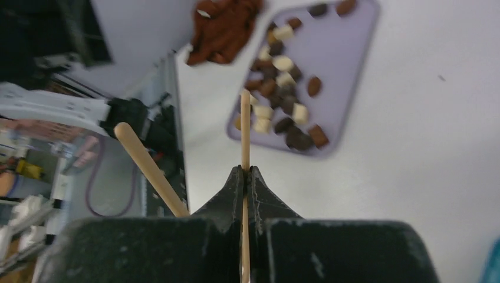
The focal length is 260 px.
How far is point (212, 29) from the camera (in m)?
0.597
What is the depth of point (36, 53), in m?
0.218
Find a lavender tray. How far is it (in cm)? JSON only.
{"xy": [327, 47], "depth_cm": 45.1}
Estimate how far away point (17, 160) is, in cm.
288.7
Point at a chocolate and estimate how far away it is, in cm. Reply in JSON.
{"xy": [316, 132], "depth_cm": 38.7}
